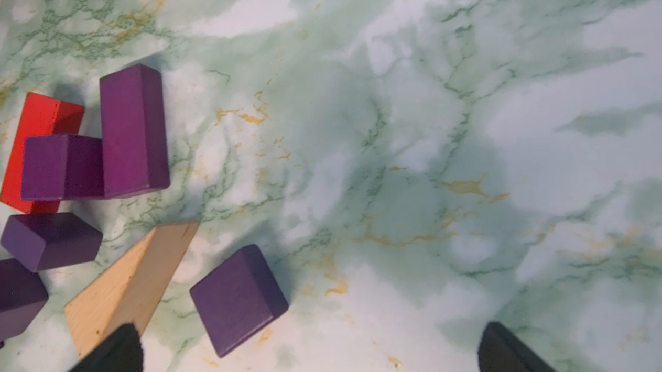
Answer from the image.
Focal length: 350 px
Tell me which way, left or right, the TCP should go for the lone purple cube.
left
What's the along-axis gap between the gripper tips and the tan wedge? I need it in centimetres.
Roughly 4.2 cm.
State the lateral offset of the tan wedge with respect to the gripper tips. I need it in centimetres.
7.0 cm to the left, roughly.
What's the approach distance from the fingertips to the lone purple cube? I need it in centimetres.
3.5 cm.
